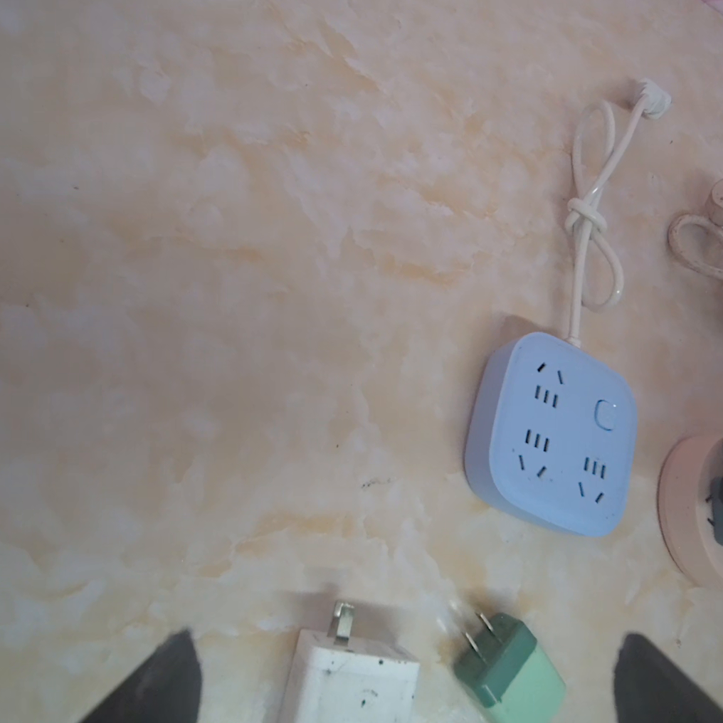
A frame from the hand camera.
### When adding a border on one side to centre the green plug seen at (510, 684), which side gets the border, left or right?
Right

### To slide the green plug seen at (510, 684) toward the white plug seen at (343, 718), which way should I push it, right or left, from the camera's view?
Left

